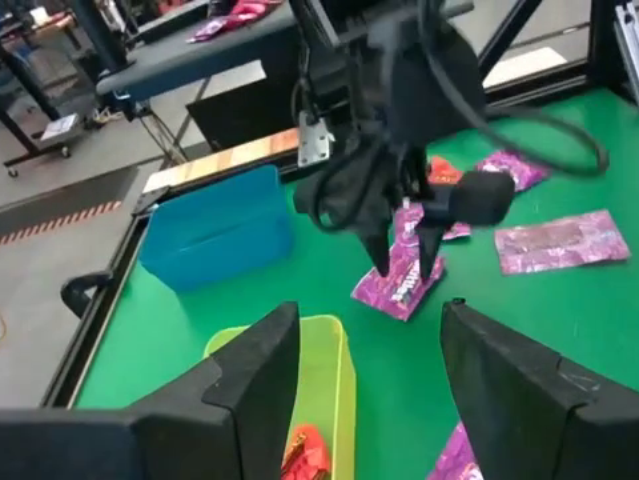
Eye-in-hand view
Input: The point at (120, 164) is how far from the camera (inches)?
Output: It's about 128.1 in away.
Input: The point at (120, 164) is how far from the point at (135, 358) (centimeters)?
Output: Just about 311.1 cm.
